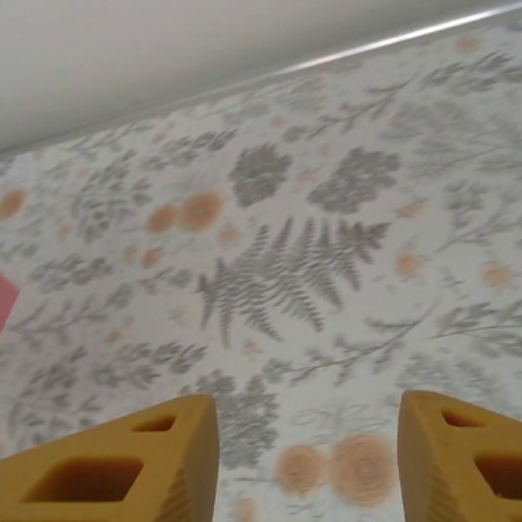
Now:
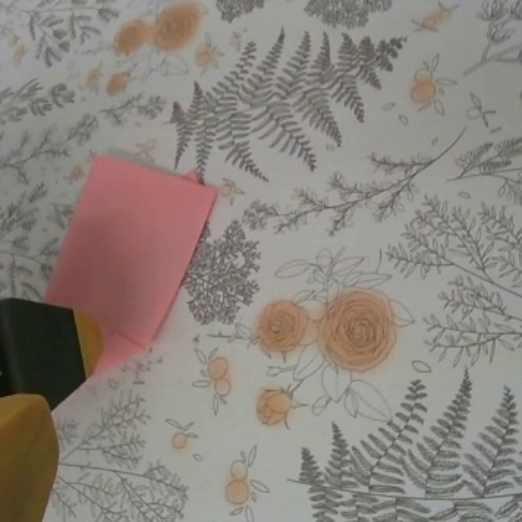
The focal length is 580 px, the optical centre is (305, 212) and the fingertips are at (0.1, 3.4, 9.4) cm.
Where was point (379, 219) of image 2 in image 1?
[375, 372]
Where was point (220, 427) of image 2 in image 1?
out of view
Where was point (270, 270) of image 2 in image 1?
[287, 418]
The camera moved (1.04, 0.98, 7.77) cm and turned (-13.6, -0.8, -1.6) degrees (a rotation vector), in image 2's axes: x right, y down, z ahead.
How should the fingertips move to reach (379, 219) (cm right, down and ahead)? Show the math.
In image 1: (375, 372)
Lens distortion: small
Corrected for the turn = (375, 372) rotated by (13.6, 0.8, 1.6) degrees = (378, 233)
Shift in y = 233 - 219 = 14 px
Pixels from centre = 233 - 212 = 21 px
Depth = (focal length · move down - pixels from centre · move ahead) / shift = (580 · 0.98 - 21 · 7.77) / 14 = (568.4 - 163.17) / 14 = 405.23 / 14 = 28.9 cm
Right of the camera = (x - centre x) · depth / focal length = (379 - 305) · 28.9 / 580 = 3.7 cm
Down from the camera = (y - centre y) · depth / focal length = (219 - 212) · 28.9 / 580 = 0.3 cm
Offset = (right, down, depth) - fingertips = (3.7, 0.3, 28.9) - (0.1, 3.4, 9.4) = (3.6, -3.1, 19.5) cm
Between the fingers? no
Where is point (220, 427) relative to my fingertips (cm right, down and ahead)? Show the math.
In image 1: out of view, so can't triangulate
Depth by eye ≈ 29.7 cm
Right of the camera = (x - centre x) · depth / focal length = (220 - 305) · 29.7 / 580 = -4.4 cm
Down from the camera = (y - centre y) · depth / focal length = (427 - 212) · 29.7 / 580 = 11.0 cm
Offset = (right, down, depth) - fingertips = (-4.4, 11.0, 29.7) - (0.1, 3.4, 9.4) = (-4.5, 7.6, 20.3) cm
Between the fingers? no
